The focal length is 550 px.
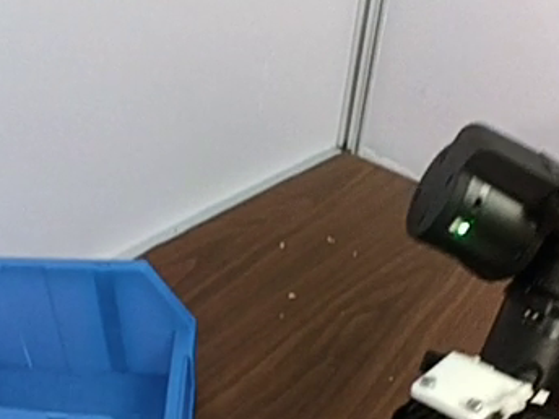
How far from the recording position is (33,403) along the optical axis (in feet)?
1.30

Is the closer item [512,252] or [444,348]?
[512,252]

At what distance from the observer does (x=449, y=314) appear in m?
0.53

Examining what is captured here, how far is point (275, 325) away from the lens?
1.652ft

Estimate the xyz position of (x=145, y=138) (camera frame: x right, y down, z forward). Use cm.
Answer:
(-14.4, -7.7, 57.5)

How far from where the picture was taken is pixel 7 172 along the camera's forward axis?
1.495 feet

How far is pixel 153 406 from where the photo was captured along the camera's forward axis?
0.41 meters

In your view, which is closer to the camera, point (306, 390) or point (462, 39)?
point (306, 390)

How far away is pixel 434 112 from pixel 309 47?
0.21 metres

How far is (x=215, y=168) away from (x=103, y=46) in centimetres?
23.6

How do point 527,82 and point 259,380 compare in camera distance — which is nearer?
point 259,380

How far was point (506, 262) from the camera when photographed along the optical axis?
262 millimetres

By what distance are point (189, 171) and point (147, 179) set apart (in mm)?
63

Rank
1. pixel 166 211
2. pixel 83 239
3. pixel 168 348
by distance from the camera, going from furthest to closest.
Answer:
1. pixel 166 211
2. pixel 83 239
3. pixel 168 348

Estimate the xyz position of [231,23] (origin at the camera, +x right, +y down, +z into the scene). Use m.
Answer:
(-0.057, -0.213, 0.603)

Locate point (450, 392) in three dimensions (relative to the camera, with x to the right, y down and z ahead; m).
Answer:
(0.075, 0.080, 0.222)

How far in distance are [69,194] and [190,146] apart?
164 mm

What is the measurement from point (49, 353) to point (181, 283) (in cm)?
16.2

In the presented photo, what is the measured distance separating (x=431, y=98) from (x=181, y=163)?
38.5 centimetres

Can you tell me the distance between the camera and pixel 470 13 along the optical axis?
697mm

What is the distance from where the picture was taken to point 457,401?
21.4 centimetres

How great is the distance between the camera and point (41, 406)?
39.7 cm

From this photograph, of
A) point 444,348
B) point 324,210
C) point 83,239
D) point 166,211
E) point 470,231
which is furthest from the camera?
point 324,210
